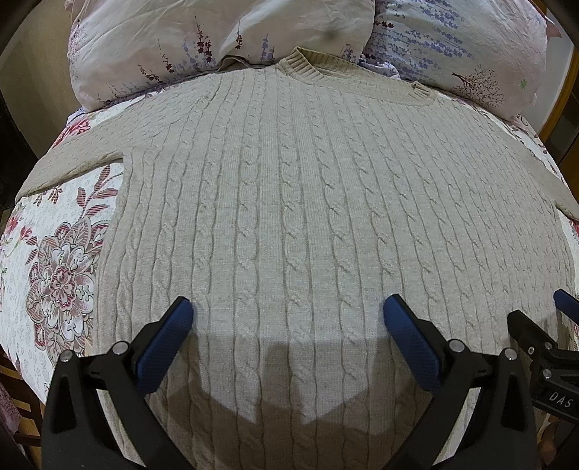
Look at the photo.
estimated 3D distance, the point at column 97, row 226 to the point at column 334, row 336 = 0.191 m
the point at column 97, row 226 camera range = 0.161 m
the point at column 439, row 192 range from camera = 0.168 m
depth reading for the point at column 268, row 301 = 0.118 m
